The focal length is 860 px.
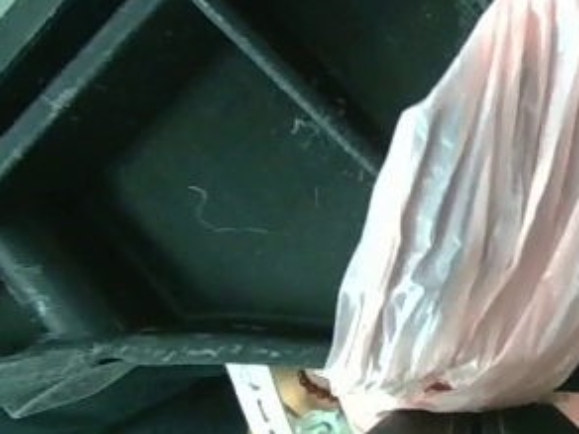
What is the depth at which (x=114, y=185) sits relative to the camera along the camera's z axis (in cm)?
11.7

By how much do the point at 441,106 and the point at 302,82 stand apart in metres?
0.016

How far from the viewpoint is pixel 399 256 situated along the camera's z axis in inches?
3.76

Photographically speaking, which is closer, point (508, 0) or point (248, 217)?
point (508, 0)

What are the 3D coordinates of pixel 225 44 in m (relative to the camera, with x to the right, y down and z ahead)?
(-0.007, -0.021, 0.108)

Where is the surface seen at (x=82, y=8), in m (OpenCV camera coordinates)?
(-0.021, -0.022, 0.096)

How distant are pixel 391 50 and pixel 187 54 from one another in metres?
0.024

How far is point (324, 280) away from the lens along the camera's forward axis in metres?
0.107

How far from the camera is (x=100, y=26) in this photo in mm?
100

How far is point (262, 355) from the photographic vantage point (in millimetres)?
105

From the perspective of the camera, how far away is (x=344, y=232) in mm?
106

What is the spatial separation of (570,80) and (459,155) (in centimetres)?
1.4

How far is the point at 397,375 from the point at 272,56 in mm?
38

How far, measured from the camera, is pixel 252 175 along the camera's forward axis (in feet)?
0.360

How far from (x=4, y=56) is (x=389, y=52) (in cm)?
4.0

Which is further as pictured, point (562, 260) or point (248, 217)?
point (248, 217)

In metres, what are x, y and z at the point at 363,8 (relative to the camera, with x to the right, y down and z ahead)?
(0.009, -0.025, 0.102)

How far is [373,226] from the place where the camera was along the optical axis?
0.097 meters

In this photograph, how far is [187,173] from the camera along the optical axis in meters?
0.113

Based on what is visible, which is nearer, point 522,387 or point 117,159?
point 522,387
